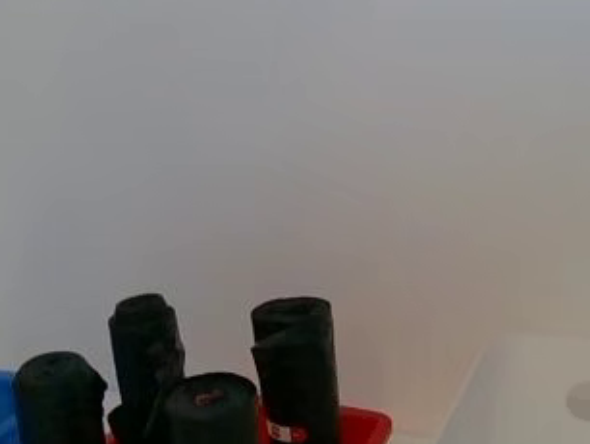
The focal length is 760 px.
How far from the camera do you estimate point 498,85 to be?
1.676 feet

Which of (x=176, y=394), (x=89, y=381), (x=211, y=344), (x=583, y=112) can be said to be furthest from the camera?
(x=211, y=344)

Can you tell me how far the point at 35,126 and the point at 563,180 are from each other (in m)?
0.42

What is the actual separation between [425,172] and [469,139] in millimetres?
40

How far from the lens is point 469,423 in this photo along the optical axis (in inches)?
18.02

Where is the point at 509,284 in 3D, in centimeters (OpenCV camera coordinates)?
(15.7, 4.5, 54.3)

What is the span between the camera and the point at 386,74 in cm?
53.9

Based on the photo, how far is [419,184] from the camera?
55.0cm

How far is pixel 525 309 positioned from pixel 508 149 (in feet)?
0.39

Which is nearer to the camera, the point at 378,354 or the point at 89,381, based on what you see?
the point at 89,381

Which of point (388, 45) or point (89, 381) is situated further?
point (388, 45)

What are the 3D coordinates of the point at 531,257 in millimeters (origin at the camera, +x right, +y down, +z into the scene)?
(169, 25, 532)

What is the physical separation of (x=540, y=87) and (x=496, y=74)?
0.03 metres

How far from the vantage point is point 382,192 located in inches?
22.11

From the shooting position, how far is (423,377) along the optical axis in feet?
1.94

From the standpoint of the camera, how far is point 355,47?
0.54 m

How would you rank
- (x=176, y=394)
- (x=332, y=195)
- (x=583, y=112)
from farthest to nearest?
(x=332, y=195)
(x=583, y=112)
(x=176, y=394)

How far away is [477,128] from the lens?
0.52 m

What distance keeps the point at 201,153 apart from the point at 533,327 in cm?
28.6

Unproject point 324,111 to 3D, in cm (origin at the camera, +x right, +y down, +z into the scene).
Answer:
(2.3, -7.9, 56.3)

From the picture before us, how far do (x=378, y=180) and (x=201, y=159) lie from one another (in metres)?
0.14

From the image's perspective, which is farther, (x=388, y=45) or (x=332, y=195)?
(x=332, y=195)

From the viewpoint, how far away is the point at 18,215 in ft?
2.27
